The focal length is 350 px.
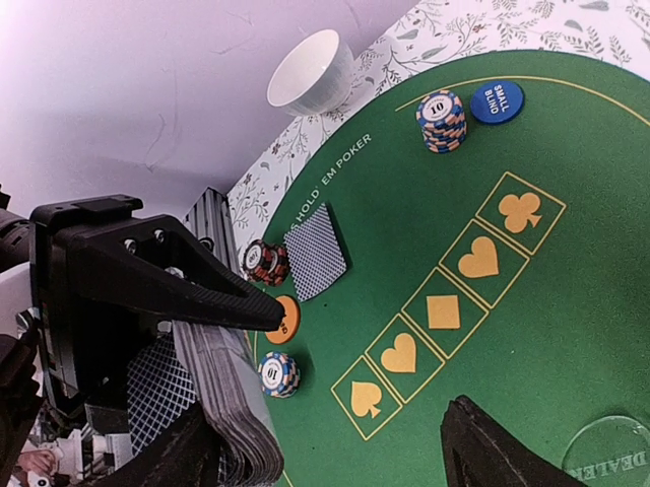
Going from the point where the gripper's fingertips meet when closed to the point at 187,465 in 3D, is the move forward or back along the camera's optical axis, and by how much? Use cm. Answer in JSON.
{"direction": "back", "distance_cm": 2.1}

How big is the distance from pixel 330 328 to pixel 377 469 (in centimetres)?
12.7

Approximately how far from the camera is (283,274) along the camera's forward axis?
0.35 meters

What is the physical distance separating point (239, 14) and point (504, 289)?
17.64 inches

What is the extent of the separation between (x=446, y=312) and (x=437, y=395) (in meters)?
0.06

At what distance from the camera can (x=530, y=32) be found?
0.820ft

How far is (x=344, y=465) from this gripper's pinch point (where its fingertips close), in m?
0.19

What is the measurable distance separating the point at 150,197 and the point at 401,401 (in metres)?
0.53

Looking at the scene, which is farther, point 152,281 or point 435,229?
point 435,229

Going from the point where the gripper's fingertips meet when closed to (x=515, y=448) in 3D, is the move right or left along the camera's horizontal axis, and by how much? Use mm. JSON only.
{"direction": "right", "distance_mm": 41}

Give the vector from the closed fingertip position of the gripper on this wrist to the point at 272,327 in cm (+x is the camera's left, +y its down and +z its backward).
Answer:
(2.1, -2.1, -2.9)

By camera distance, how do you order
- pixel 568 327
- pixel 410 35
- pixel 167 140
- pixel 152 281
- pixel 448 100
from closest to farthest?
pixel 152 281
pixel 568 327
pixel 448 100
pixel 410 35
pixel 167 140

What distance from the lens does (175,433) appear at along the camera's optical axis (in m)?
0.07

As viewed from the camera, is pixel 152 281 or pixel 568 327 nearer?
pixel 152 281

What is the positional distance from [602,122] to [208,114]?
49.4cm

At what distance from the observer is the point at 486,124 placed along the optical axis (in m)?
0.26

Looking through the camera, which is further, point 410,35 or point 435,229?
point 410,35

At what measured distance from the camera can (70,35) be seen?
0.31 metres

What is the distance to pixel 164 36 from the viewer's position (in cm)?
37.3

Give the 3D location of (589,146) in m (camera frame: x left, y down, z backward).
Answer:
(-0.187, -0.067, -0.191)

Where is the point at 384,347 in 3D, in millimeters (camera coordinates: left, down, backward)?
(-44, 81, -255)

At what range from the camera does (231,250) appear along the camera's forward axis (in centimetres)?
45.7

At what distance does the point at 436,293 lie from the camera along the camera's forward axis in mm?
242

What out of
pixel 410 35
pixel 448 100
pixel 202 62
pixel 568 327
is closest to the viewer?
pixel 568 327

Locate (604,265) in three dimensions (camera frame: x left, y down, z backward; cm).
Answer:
(-17.2, 1.5, -16.6)

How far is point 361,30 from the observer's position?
17.80 inches
